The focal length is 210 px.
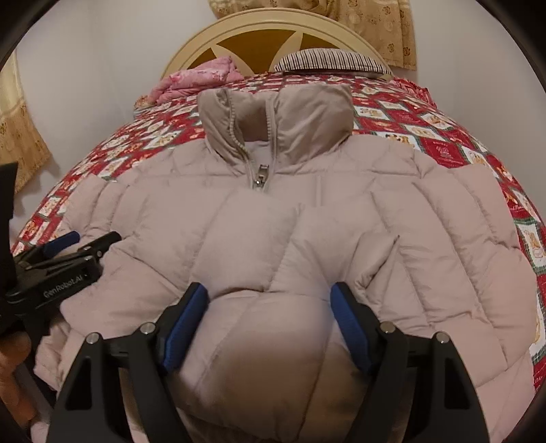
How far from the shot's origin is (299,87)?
0.595 feet

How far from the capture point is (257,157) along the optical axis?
0.732 ft

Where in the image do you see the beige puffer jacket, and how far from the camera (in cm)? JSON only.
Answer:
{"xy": [293, 239], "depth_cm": 13.4}

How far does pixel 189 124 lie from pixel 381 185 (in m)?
0.47

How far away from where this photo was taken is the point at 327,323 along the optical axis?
9.6 centimetres

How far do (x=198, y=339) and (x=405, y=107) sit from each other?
2.155ft

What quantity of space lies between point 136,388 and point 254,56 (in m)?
1.61

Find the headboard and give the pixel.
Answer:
(273, 34)

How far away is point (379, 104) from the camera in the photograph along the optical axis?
0.42 meters

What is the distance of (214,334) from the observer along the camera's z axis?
0.09 metres

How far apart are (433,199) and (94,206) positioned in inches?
14.09

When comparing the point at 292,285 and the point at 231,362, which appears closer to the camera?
the point at 231,362

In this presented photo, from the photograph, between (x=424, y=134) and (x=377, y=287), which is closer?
(x=377, y=287)

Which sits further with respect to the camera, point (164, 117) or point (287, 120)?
point (164, 117)

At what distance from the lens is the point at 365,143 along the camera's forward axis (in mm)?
214

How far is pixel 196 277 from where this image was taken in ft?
0.41

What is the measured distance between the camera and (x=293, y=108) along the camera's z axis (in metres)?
0.18

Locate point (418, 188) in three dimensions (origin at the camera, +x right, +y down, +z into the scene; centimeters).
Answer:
(13.2, -3.7, 14.3)

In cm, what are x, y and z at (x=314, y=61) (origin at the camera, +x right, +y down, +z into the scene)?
(25.2, -90.7, 81.5)
